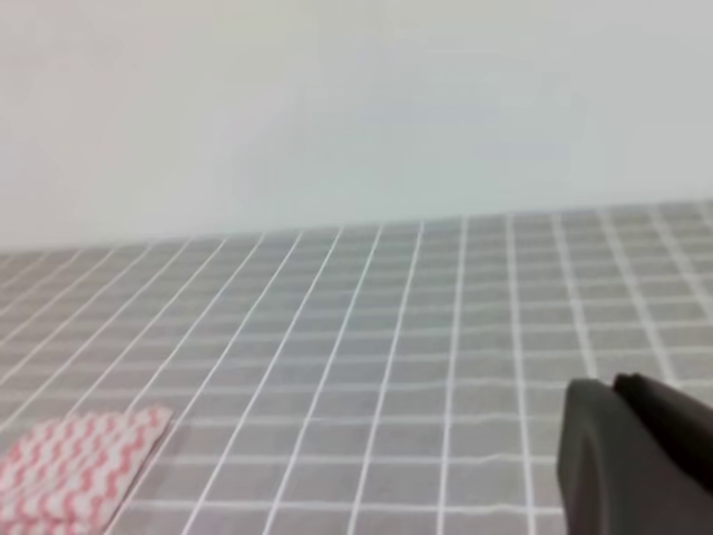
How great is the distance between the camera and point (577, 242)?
25.59 inches

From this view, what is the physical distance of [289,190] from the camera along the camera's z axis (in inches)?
29.26

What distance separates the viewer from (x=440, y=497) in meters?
0.372

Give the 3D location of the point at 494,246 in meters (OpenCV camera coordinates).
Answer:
(0.148, -0.040, 0.667)

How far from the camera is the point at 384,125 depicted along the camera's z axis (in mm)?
690

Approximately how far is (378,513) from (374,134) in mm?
432

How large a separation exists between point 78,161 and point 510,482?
59.6 centimetres

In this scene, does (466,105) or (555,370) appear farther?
(466,105)

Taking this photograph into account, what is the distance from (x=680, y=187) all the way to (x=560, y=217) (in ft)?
0.382

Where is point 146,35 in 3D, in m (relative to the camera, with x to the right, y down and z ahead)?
(-0.196, -0.252, 0.681)

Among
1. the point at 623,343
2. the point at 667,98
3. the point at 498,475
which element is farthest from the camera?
the point at 667,98

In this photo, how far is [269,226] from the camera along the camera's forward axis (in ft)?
2.519

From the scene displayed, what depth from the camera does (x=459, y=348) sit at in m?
0.507

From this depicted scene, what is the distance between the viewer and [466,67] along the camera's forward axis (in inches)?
25.68

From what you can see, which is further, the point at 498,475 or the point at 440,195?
the point at 440,195

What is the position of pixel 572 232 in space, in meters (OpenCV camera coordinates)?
(0.226, -0.055, 0.674)

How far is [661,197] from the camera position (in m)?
0.693

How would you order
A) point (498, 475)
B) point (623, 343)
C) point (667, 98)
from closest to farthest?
point (498, 475), point (623, 343), point (667, 98)

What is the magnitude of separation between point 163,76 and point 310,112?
15.5cm

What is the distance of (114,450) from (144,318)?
23.0 cm

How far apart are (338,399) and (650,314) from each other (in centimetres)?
24.6

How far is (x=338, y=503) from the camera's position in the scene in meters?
0.378
